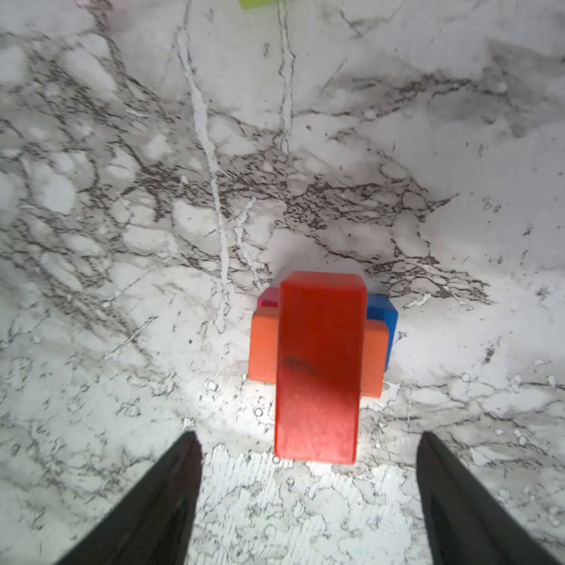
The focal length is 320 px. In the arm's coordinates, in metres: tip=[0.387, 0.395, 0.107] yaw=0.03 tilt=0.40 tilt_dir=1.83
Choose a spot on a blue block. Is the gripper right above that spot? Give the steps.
Blue block: pixel (381, 310)
Going straight down, the gripper lands at: (310, 425)
Error right in the picture ≈ 0.030 m
Error up in the picture ≈ 0.029 m
Picture right, in the arm's axes = (cos(yaw), sin(yaw)) = (cos(0.03), sin(0.03)) = (1.000, 0.030)
Picture up, in the arm's axes = (-sin(yaw), cos(yaw)) = (-0.030, 1.000)
Move = error right · picture right + error up · picture up = 0.030 · (1.000, 0.030) + 0.029 · (-0.030, 1.000) = (0.029, 0.030) m
Target = tip + move = (0.387, 0.395) + (0.029, 0.030) = (0.416, 0.425) m
Distance to move = √(0.029² + 0.030²) = 0.042 m
Lined up (within 0.02 m)? 0.042 ≥ 0.02, so no
